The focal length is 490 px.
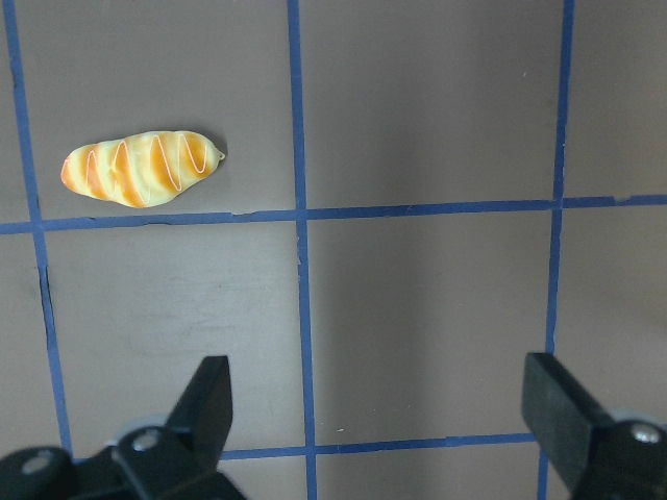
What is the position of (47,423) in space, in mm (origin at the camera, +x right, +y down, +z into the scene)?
(-290, 173, 478)

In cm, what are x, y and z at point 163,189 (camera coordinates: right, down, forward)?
(-15.0, -5.0, 40.9)

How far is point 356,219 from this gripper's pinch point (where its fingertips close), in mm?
301

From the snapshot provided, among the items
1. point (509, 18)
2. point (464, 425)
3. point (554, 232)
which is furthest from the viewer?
point (464, 425)

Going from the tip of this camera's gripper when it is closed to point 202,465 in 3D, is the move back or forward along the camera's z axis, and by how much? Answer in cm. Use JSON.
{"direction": "back", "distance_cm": 5.1}

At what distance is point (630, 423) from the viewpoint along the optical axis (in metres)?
0.105

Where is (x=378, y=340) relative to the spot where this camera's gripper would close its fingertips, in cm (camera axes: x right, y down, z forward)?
(2.4, 5.1, 31.7)

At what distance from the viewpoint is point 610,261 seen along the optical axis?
1.541 feet

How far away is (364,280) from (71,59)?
32.3cm

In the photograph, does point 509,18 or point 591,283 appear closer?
point 509,18

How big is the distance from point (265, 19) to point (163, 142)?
13.7cm

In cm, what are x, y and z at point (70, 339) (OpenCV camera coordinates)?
(-25.9, 8.7, 46.3)

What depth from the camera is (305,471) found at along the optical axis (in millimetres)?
498

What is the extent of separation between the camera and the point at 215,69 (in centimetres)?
42.4

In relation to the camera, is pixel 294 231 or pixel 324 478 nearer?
pixel 294 231

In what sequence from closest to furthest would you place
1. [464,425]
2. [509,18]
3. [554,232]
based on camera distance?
[509,18], [554,232], [464,425]

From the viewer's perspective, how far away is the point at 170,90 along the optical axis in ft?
1.397

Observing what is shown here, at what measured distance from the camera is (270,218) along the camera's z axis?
450 mm

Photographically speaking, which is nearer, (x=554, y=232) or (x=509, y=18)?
(x=509, y=18)

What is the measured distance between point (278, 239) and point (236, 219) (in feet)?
0.141

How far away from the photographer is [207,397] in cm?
11.9

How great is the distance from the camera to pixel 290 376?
1.572ft

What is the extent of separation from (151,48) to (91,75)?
0.058 metres

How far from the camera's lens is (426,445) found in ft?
1.636

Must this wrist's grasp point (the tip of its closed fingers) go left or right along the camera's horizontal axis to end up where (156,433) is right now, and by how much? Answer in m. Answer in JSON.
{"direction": "left", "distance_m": 0.050}

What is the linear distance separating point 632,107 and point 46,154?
0.529 metres

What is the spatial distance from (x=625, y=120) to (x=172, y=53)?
410mm
